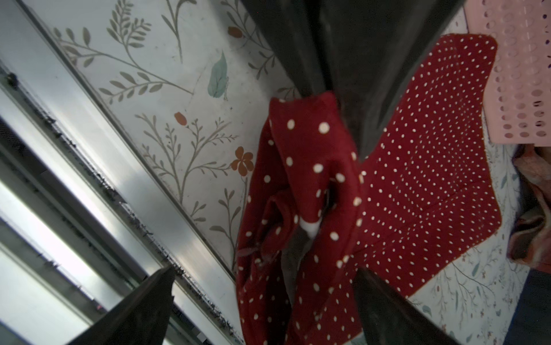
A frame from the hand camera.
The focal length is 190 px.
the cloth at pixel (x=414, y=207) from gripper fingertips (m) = 0.23
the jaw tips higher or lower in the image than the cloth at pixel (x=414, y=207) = lower
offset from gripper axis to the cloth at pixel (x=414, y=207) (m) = right by 0.18, down by 0.06
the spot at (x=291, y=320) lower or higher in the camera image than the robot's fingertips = lower
